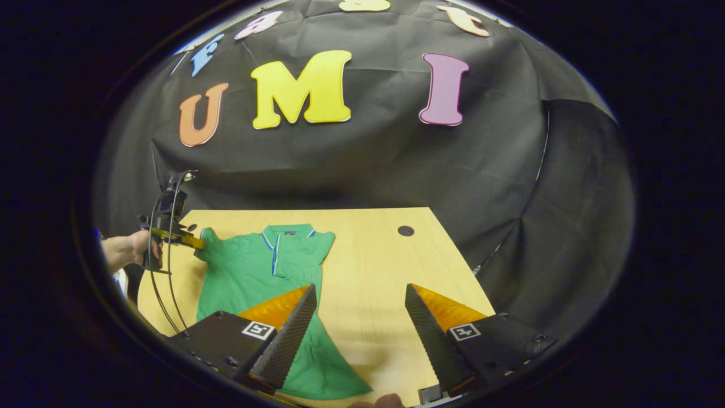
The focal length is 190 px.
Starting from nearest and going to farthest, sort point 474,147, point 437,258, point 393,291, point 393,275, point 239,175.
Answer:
point 393,291
point 393,275
point 437,258
point 474,147
point 239,175

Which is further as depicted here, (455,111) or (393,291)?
(455,111)

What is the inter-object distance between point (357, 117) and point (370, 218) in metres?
0.388

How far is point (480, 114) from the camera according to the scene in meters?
0.440

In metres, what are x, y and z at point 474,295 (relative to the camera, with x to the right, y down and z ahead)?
(0.263, 0.232, 0.326)

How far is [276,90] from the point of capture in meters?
0.420

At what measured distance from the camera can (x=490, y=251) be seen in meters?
0.742

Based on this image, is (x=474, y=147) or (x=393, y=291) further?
(x=474, y=147)

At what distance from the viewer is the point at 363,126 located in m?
0.511

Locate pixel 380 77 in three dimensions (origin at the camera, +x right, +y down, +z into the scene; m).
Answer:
(0.050, -0.450, 0.406)

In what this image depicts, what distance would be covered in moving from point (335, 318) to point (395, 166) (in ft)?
1.771

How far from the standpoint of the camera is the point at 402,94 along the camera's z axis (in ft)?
1.425

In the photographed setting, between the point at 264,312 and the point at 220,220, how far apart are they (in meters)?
0.702

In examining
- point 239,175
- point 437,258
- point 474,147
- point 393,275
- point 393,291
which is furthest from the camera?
point 239,175

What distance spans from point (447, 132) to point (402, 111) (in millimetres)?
166

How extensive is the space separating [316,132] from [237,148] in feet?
1.058

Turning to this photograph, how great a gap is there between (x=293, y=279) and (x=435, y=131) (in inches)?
24.71

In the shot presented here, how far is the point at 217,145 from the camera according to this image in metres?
0.499

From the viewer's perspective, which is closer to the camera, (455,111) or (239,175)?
(455,111)

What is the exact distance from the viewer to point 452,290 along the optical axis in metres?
0.351

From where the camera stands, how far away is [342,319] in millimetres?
294

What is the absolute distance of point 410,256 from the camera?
468 mm

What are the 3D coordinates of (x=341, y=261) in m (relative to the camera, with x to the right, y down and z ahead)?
(-0.057, 0.151, 0.447)
